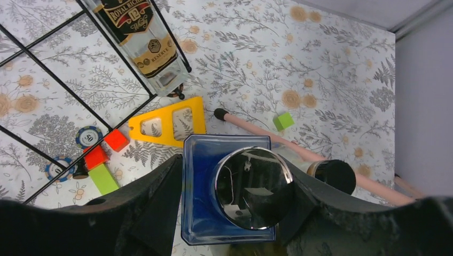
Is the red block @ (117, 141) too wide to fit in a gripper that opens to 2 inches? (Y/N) N
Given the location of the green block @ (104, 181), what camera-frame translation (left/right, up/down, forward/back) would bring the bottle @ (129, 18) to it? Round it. left: 3 inches / down: 9 inches / forward: 2 inches
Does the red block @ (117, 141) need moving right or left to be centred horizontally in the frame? right
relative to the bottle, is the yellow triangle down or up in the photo down
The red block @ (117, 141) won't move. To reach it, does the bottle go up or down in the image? down
